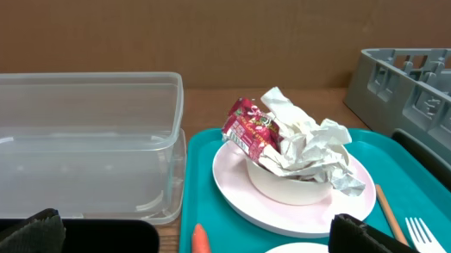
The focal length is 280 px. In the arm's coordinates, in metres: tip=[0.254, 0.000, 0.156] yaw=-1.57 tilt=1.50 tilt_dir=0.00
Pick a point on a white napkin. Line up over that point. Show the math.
White napkin: pixel (309, 159)
Where the gripper would land: below the picture
Offset right in the picture ≈ 0.107 m
Offset up in the picture ≈ 0.146 m
Picture right, in the arm's axes = (cos(yaw), sin(yaw)) = (cos(-1.57), sin(-1.57)) = (0.001, -1.000)
Picture up, in the arm's axes = (-sin(yaw), cos(yaw)) = (1.000, 0.001)
Move = offset right * picture right + offset up * picture up = 0.107 * (0.001, -1.000) + 0.146 * (1.000, 0.001) = (0.146, -0.107) m
New position = tip + move = (0.254, 0.000) + (0.146, -0.107) = (0.400, -0.107) m
Length of the move = sqrt(0.146^2 + (-0.107)^2) = 0.181 m
Lined up already (within 0.02 m)? 0.181 >= 0.02, so no
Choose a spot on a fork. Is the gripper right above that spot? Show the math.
Fork: pixel (429, 248)
Where the gripper would land: below the picture
Offset right in the picture ≈ 0.222 m
Offset up in the picture ≈ 0.103 m
Picture right, in the arm's axes = (cos(yaw), sin(yaw)) = (cos(-1.57), sin(-1.57)) = (0.001, -1.000)
Picture up, in the arm's axes = (-sin(yaw), cos(yaw)) = (1.000, 0.001)
Move = offset right * picture right + offset up * picture up = 0.222 * (0.001, -1.000) + 0.103 * (1.000, 0.001) = (0.103, -0.222) m
New position = tip + move = (0.254, 0.000) + (0.103, -0.222) = (0.357, -0.222) m
Length of the move = sqrt(0.103^2 + (-0.222)^2) = 0.245 m
Lined up (within 0.02 m)? 0.245 >= 0.02, so no
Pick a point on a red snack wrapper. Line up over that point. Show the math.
Red snack wrapper: pixel (251, 129)
Where the gripper would land: below the picture
Offset right in the picture ≈ 0.064 m
Offset up in the picture ≈ 0.213 m
Picture right, in the arm's axes = (cos(yaw), sin(yaw)) = (cos(-1.57), sin(-1.57)) = (0.001, -1.000)
Picture up, in the arm's axes = (-sin(yaw), cos(yaw)) = (1.000, 0.001)
Move = offset right * picture right + offset up * picture up = 0.064 * (0.001, -1.000) + 0.213 * (1.000, 0.001) = (0.213, -0.064) m
New position = tip + move = (0.254, 0.000) + (0.213, -0.064) = (0.467, -0.064) m
Length of the move = sqrt(0.213^2 + (-0.064)^2) = 0.222 m
Lined up already (within 0.02 m)? 0.222 >= 0.02, so no
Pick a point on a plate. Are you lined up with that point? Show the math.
Plate: pixel (293, 220)
Where the gripper would land: below the picture
Offset right in the picture ≈ 0.103 m
Offset up in the picture ≈ 0.136 m
Picture right, in the arm's axes = (cos(yaw), sin(yaw)) = (cos(-1.57), sin(-1.57)) = (0.001, -1.000)
Picture up, in the arm's axes = (-sin(yaw), cos(yaw)) = (1.000, 0.001)
Move = offset right * picture right + offset up * picture up = 0.103 * (0.001, -1.000) + 0.136 * (1.000, 0.001) = (0.136, -0.103) m
New position = tip + move = (0.254, 0.000) + (0.136, -0.103) = (0.390, -0.103) m
Length of the move = sqrt(0.136^2 + (-0.103)^2) = 0.171 m
Lined up (within 0.02 m)? 0.171 >= 0.02, so no
